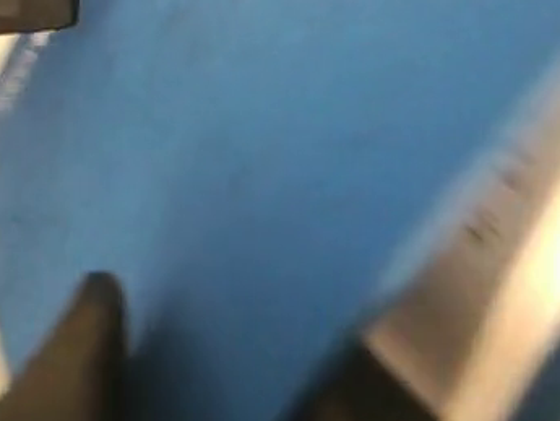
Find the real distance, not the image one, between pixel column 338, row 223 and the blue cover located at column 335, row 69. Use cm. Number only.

2.0

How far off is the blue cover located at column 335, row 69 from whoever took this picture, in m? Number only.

0.094

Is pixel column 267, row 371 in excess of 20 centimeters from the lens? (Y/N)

N.

